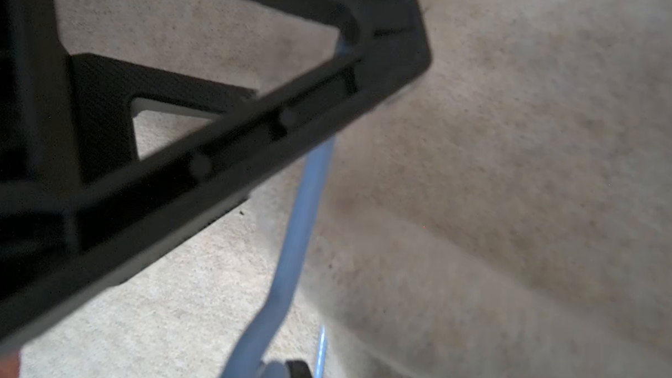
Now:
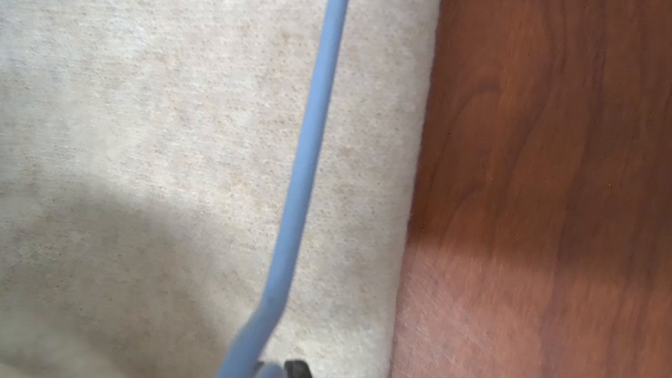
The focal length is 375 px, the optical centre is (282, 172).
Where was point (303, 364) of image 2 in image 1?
on the gripper
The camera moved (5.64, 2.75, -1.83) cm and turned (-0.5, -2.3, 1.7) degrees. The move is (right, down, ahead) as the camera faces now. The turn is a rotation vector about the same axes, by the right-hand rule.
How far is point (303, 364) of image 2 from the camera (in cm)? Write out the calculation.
In image 1: it moves with the camera, so can't triangulate
Depth ~ 9.4 cm
